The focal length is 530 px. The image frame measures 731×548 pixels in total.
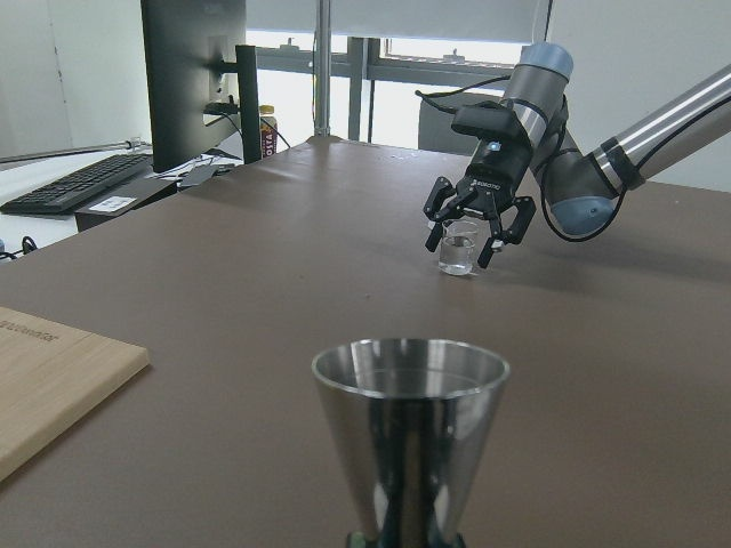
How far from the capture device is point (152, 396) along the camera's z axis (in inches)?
17.82

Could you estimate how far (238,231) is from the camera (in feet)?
2.63

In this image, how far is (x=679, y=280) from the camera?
72.1cm

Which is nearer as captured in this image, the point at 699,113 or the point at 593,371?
the point at 593,371

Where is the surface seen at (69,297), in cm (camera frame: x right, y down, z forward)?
(-33.4, 2.3, 59.6)

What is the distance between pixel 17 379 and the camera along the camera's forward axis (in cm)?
43.7

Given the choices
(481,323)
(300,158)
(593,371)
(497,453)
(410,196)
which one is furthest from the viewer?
(300,158)

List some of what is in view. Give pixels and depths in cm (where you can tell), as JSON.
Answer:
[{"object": "windows", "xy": [344, 109]}, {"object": "metal cup", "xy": [411, 438], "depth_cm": 17.6}]

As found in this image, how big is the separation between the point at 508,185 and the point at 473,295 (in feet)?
0.52

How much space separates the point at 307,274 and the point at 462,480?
0.51 meters

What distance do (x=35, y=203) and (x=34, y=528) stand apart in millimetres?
922

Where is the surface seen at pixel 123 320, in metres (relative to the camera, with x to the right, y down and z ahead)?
(-0.255, 0.045, 0.558)

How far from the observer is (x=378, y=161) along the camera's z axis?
1231mm

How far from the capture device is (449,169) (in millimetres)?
1200

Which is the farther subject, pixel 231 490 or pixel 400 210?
pixel 400 210

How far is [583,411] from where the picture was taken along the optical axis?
46.5 centimetres

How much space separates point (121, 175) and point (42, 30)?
3.998 feet

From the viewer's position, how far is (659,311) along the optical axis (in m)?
0.64
